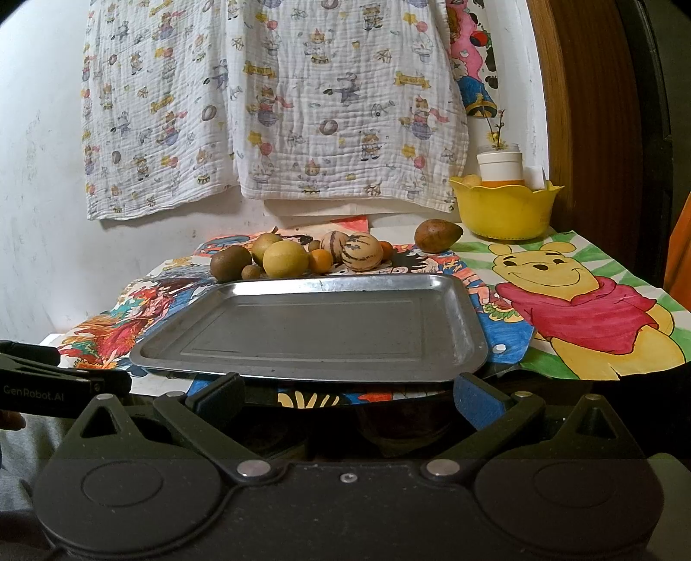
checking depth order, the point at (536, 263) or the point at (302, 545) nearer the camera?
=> point at (302, 545)
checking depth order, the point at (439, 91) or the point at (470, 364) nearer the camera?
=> point at (470, 364)
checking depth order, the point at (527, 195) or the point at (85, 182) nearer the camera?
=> point at (527, 195)
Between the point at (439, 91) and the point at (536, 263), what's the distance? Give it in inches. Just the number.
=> 14.7
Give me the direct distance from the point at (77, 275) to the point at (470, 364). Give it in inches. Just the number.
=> 45.5
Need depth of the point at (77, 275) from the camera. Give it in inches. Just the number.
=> 31.0
